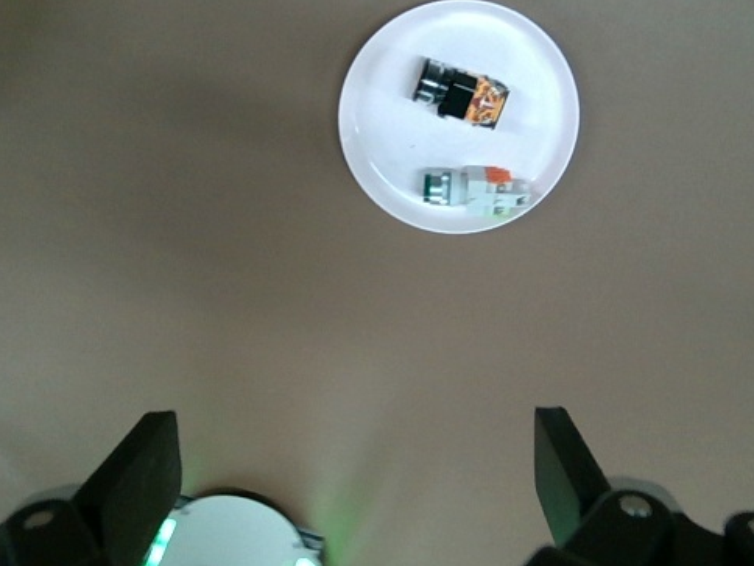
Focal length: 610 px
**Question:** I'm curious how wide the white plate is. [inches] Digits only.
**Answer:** 7.2

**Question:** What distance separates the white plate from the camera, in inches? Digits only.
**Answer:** 19.1

